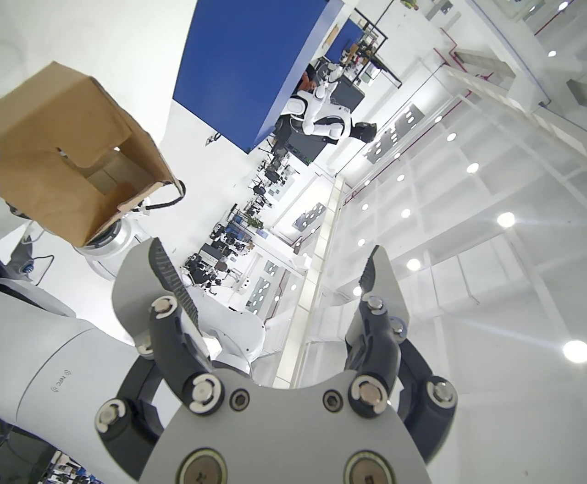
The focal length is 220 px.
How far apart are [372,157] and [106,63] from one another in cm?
959.9

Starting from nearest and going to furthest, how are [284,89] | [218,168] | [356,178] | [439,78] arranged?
[284,89] → [218,168] → [439,78] → [356,178]

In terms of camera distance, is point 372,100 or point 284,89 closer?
point 284,89

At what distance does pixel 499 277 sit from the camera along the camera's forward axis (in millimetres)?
4062

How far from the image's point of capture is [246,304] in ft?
27.960

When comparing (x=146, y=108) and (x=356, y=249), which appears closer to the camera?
(x=146, y=108)

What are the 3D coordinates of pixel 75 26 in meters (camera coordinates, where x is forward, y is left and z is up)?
(0.226, 0.255, 0.268)

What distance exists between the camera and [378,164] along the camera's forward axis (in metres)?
8.474

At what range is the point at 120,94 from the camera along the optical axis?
35.7 cm

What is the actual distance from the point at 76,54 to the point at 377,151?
9584 millimetres

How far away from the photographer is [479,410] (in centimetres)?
372.3

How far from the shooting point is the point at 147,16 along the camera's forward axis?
30.2 cm

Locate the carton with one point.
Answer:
(60, 151)

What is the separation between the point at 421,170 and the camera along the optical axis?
271.50 inches

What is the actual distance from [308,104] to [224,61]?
1426mm

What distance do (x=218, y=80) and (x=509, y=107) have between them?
7.393m

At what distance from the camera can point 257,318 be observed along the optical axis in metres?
0.603

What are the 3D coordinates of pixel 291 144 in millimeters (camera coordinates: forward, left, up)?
(5471, -143, 2602)
